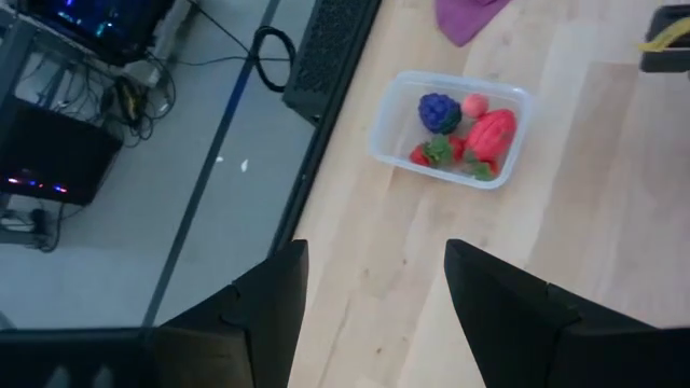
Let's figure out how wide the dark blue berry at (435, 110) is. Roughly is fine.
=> 51 mm
